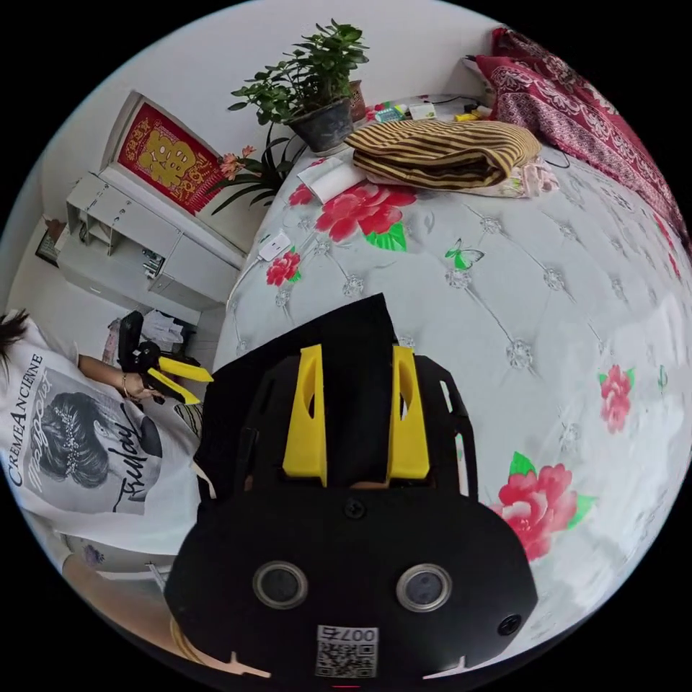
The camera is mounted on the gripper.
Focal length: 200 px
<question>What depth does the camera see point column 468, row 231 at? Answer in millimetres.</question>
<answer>Depth: 179 mm.</answer>
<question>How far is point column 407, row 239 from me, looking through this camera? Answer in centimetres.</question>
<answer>20.7 cm or so.</answer>
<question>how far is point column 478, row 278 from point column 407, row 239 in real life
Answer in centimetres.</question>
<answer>About 9.3 cm apart.</answer>
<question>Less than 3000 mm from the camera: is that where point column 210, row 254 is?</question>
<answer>Yes.</answer>
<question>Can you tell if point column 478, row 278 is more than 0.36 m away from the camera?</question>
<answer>No.</answer>
